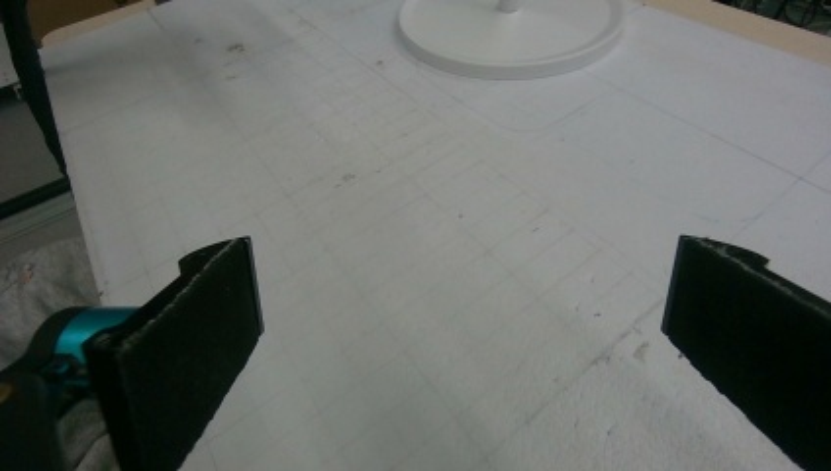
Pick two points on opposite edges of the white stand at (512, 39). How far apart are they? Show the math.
Actual size ≈ 17.9 cm
Endpoints: (404, 39), (616, 39)
Size in pixels = 616 - 404 = 212 px
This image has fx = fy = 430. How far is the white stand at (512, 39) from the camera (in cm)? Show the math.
Depth = focal length × actual size / size in pixels = 430 × 17.9 / 212 = 36.3 cm
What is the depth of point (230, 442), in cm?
18.8
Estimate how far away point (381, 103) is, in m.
0.34
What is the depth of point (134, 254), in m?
0.27
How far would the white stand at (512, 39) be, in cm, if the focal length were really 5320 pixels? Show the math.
Depth = focal length × actual size / size in pixels = 5320 × 17.9 / 212 = 449.2 cm
